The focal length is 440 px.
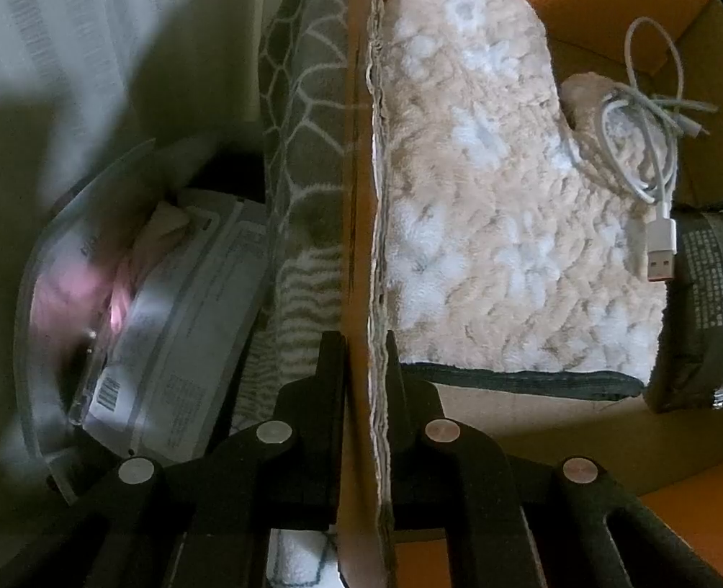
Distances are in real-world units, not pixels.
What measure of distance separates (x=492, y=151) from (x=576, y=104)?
8.4 centimetres

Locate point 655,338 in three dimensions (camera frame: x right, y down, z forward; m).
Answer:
(0.124, 0.023, 0.158)

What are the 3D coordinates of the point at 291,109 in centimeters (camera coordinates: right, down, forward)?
(-3.7, -9.5, 21.3)

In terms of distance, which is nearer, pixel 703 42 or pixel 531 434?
pixel 531 434

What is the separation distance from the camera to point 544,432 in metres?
0.175

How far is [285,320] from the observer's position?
170mm

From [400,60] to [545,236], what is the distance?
0.090m

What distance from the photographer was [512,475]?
0.071 meters

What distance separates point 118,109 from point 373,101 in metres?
0.287

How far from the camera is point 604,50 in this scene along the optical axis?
24.0cm

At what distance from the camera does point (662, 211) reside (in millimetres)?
166

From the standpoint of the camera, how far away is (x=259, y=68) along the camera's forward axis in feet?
1.026

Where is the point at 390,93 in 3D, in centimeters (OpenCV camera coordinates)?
(1.1, -7.5, 15.4)

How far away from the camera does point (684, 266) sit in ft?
0.541

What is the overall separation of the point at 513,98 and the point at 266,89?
21.0cm

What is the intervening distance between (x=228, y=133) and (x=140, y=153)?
116 mm

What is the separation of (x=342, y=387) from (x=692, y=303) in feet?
0.546

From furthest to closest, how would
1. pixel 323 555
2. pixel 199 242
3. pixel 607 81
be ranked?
1. pixel 199 242
2. pixel 607 81
3. pixel 323 555

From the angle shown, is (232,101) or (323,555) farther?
(232,101)

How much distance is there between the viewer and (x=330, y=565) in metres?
0.146

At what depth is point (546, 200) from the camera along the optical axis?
0.166m

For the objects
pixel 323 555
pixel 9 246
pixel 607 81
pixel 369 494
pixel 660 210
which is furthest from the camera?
pixel 9 246

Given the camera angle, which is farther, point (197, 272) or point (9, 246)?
point (197, 272)
